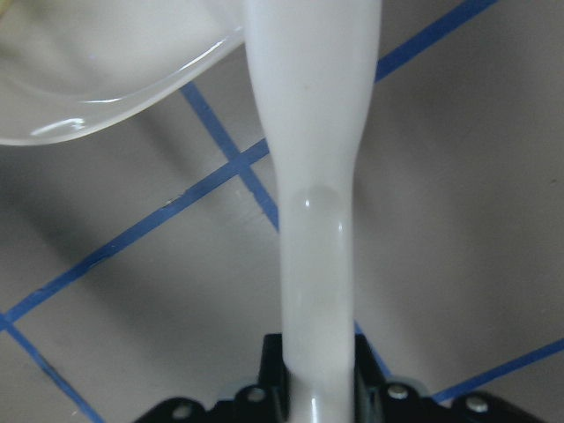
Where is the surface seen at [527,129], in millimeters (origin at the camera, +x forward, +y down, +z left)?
(245, -50, -147)

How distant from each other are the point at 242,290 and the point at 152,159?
0.367ft

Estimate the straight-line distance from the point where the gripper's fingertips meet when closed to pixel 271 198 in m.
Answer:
0.133

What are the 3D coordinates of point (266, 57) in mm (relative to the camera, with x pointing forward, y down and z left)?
(124, -47, 5)

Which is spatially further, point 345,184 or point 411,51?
point 411,51

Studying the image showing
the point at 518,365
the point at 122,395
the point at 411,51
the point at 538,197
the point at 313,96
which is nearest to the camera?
the point at 313,96

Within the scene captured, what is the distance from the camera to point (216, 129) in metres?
0.261

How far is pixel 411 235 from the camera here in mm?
275

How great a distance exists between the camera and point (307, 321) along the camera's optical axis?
0.129 m

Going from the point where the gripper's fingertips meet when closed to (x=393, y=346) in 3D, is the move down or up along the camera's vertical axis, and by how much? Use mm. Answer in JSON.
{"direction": "down", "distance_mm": 43}

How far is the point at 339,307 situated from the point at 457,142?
0.167m

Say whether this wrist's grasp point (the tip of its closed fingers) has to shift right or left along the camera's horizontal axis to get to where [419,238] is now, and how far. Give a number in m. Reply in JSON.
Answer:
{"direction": "right", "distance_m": 0.080}

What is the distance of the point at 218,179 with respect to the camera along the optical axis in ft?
0.893

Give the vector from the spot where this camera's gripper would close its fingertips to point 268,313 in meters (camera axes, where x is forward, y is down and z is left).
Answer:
(0.145, 0.017, 0.023)

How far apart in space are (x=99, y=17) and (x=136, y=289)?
186mm

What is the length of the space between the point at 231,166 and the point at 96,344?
7.45 inches

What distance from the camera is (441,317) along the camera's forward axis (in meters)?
0.295

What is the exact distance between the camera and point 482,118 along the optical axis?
245mm

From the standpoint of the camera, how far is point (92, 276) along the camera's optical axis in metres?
0.307

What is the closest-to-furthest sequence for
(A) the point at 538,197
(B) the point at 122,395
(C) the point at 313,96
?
(C) the point at 313,96
(A) the point at 538,197
(B) the point at 122,395

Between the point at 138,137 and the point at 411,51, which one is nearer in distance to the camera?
the point at 411,51

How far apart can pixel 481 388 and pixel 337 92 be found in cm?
28.9

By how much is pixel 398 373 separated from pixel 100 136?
0.275 m

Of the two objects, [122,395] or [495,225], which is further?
[122,395]

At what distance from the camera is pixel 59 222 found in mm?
294

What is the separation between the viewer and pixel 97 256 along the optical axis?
30.1 centimetres

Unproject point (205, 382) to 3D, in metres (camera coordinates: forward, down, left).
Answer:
(0.333, 0.138, 0.063)
